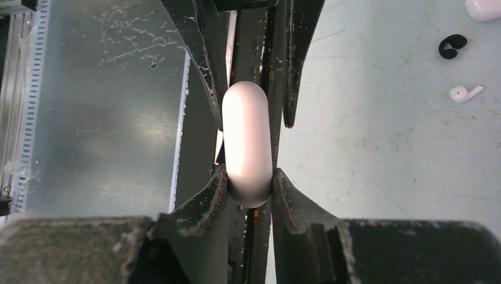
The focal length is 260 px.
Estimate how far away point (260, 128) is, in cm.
12.7
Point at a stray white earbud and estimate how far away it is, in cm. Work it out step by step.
Pixel: (459, 94)
Edges: (450, 94), (477, 94)
Span in pixels = 477 − 450 = 27 px
Real span ≈ 2.9 cm
Distance from the camera = focal length × real span ÷ span in pixels = 260 × 2.9 ÷ 27 = 27.9 cm
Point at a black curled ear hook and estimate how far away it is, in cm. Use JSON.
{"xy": [454, 39], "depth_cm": 28.4}
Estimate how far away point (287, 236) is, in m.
0.073
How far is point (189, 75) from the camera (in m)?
0.396
